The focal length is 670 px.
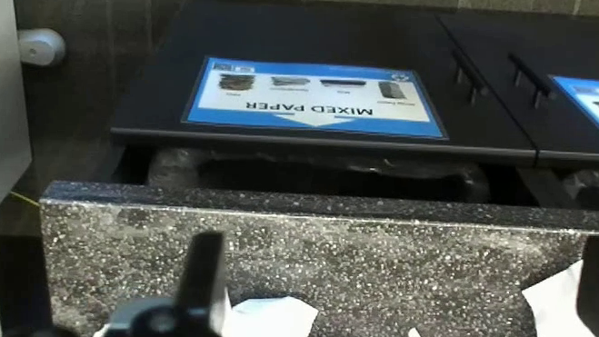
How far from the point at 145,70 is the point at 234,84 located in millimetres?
121

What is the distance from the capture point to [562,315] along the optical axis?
0.547 meters

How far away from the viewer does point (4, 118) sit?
128.5 cm

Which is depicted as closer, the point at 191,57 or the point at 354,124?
the point at 354,124

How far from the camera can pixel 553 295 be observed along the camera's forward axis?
557 mm

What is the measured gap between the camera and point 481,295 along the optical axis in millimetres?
577

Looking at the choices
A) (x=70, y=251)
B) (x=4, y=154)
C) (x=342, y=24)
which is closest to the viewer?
(x=70, y=251)

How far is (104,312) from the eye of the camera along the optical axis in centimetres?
58.0

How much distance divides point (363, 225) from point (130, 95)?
367 mm

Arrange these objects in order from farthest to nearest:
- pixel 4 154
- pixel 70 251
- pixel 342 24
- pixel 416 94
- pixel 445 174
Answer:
pixel 4 154 → pixel 342 24 → pixel 416 94 → pixel 445 174 → pixel 70 251

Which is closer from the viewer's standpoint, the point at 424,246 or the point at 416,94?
the point at 424,246

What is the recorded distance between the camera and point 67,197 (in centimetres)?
53.4

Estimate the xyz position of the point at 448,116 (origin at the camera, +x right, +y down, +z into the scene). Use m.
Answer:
(0.172, -0.060, 0.779)

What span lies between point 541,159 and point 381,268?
0.257m

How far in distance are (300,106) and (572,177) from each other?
30.7 centimetres

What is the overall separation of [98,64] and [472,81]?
828 millimetres

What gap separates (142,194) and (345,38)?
59.1cm

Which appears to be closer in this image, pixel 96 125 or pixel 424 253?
pixel 424 253

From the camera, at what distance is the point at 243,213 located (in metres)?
0.536

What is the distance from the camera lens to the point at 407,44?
1041 mm

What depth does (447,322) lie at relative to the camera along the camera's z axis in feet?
1.934

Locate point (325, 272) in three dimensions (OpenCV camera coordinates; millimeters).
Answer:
(22, 87, 564)

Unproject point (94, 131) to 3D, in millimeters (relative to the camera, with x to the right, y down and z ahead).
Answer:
(-447, -82, 1440)
